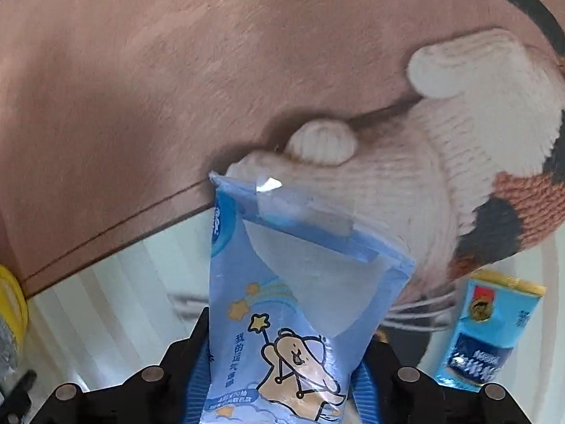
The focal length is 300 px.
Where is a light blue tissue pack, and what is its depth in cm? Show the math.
Position in the image: (304, 280)
Opposite edges: (209, 304), (386, 311)
Size in pixels = sqrt((386 - 209)**2 + (311 - 304)**2) = 177 px
Physical size ~ 5.1 cm
Depth = focal length * physical size / size in pixels = 300 * 5.1 / 177 = 8.6 cm
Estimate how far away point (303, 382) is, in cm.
8.2
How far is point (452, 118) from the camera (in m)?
0.086
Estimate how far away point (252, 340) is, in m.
0.084
